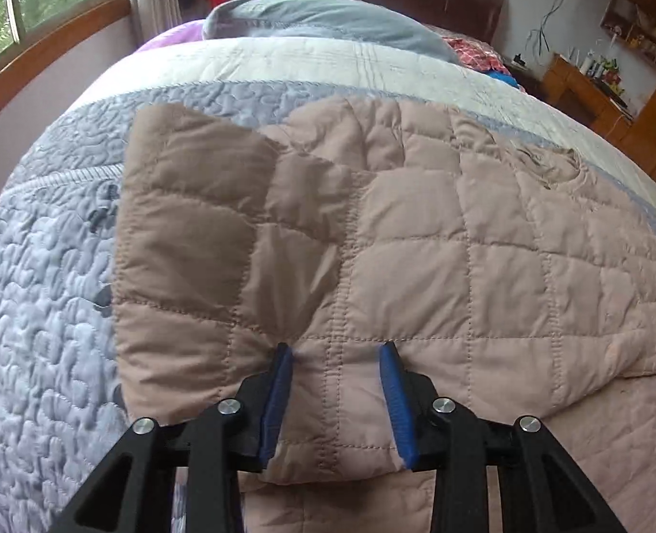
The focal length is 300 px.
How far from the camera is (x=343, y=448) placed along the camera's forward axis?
0.103m

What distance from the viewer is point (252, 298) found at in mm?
121

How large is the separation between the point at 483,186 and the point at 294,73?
0.796ft

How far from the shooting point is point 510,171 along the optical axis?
189 mm

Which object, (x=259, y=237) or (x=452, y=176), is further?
(x=452, y=176)

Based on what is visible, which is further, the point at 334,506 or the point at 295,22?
the point at 295,22

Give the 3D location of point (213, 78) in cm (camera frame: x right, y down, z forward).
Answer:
(-13.0, -21.1, 26.4)

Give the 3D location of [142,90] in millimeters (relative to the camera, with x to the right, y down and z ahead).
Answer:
(-221, -210, 253)

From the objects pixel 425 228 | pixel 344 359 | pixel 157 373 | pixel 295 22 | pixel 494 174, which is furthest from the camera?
pixel 295 22

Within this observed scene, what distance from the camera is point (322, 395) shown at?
114mm

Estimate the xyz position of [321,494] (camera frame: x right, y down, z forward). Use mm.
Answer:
(-3, 98, 99)

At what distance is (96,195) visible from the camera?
17.1cm

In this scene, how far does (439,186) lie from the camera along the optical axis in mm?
168

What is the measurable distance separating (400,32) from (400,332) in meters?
0.736

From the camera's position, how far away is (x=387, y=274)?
138 mm

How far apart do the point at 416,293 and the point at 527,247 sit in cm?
8.2

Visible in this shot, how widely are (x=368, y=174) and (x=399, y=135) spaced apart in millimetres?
56

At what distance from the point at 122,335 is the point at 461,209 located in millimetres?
181

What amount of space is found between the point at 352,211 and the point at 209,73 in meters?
0.278

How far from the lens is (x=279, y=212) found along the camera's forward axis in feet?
0.461

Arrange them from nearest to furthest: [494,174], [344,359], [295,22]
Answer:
[344,359] → [494,174] → [295,22]

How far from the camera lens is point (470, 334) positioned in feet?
0.406

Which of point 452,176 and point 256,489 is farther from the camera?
point 452,176
